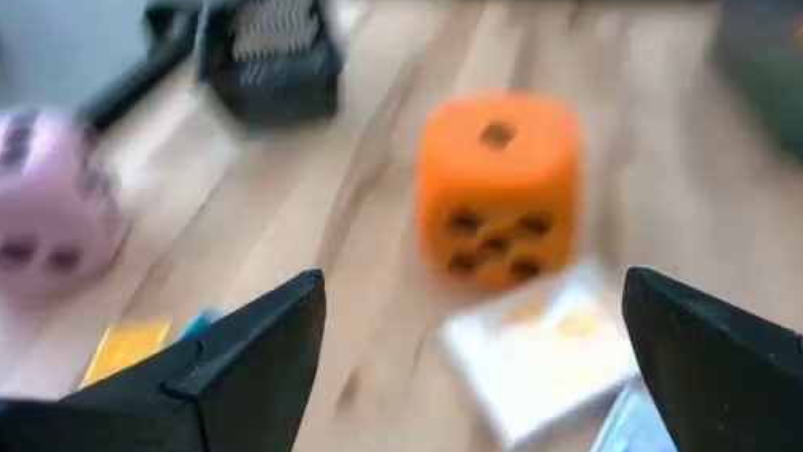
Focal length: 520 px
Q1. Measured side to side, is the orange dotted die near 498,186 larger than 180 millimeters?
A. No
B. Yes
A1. A

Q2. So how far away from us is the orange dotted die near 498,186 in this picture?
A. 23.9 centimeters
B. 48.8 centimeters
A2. A

